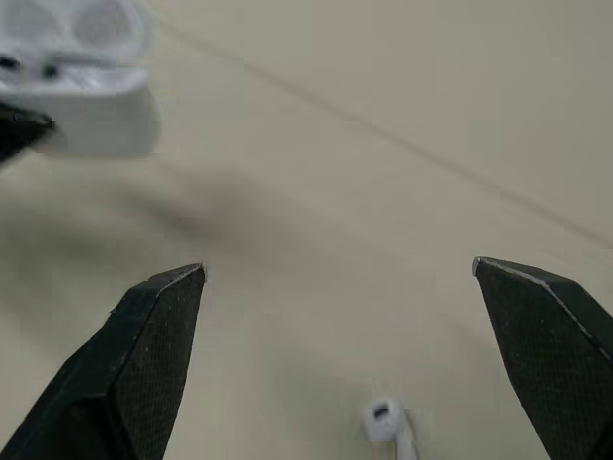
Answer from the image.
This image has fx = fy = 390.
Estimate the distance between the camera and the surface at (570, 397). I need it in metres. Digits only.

0.065

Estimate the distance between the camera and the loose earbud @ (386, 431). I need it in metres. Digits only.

0.139

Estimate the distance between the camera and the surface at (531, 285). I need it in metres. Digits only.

0.076

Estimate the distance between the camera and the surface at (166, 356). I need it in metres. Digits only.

0.074

